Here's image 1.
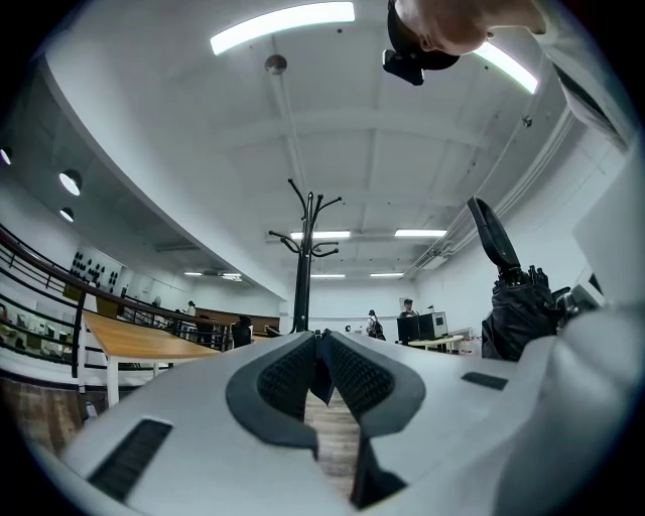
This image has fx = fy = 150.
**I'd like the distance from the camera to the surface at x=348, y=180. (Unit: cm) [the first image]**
294 centimetres

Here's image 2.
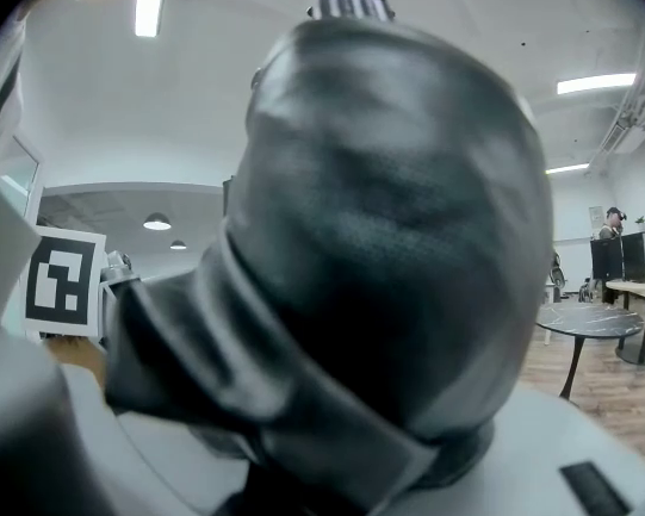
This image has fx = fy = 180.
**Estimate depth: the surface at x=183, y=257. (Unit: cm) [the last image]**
446 centimetres

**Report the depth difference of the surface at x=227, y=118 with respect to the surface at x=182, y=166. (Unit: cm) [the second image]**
30 centimetres

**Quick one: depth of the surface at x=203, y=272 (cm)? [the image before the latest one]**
553 centimetres

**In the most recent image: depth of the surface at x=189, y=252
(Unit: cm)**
461 centimetres

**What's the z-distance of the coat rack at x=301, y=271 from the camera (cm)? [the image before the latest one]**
62 centimetres

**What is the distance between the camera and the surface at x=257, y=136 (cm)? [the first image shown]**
208 centimetres

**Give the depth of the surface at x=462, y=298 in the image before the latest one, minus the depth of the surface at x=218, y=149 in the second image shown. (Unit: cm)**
176 centimetres

